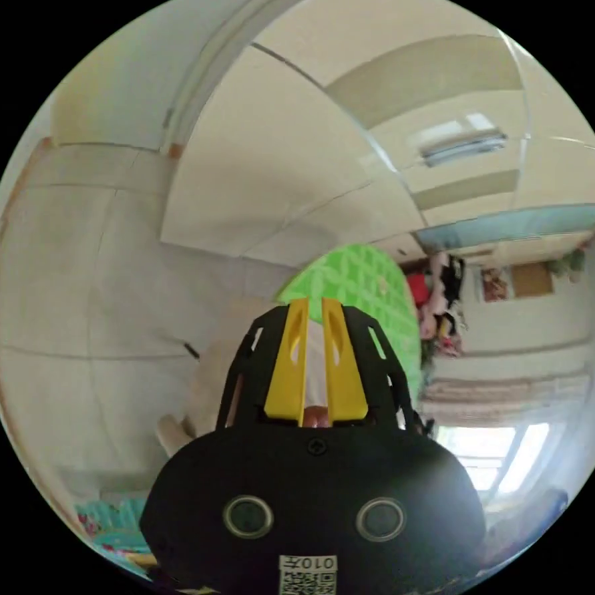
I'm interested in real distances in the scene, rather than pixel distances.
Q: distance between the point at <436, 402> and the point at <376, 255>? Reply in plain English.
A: The distance of the point at <436, 402> from the point at <376, 255> is about 220.1 cm.
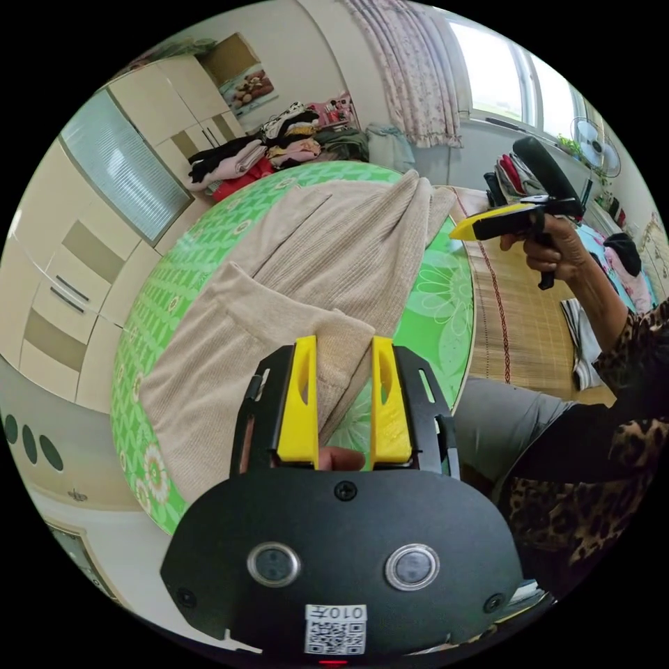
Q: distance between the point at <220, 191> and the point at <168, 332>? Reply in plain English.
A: The distance of the point at <220, 191> from the point at <168, 332> is about 112.8 cm.
